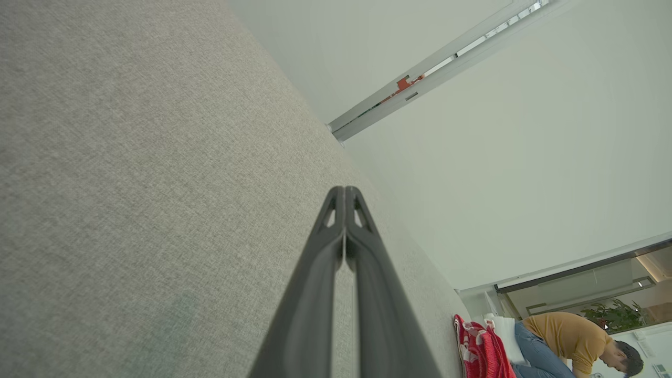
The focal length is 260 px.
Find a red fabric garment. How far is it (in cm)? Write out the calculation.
Position in the image: (484, 357)
Opposite edges: (459, 351), (502, 343)
Span in the image = √((502 - 459)² + (351 - 343)²) = 44 px
Actual span ≈ 7.1 cm
Depth = focal length · actual span / span in the image = 260 · 7.1 / 44 = 42.0 cm
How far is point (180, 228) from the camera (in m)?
0.165
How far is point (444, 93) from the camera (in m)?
0.685
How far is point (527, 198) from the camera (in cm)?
85.1
